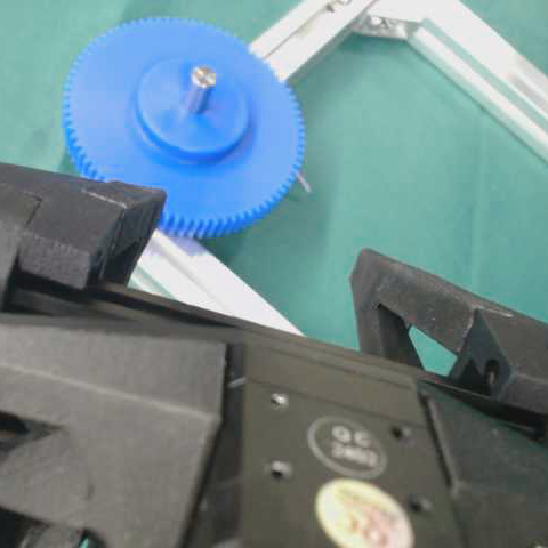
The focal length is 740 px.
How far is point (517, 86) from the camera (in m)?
0.443
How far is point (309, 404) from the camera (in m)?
0.095
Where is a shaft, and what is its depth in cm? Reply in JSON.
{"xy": [199, 87], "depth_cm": 32.9}
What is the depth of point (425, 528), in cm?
8.0
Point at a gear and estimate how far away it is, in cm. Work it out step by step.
Position in the image: (184, 126)
Opposite edges: (81, 52), (286, 194)
Apparent span = sqrt((286 - 81)^2 + (194 - 52)^2) = 249 px
Actual span ≈ 11.8 cm
Depth = focal length * actual span / apparent span = 740 * 11.8 / 249 = 35.1 cm
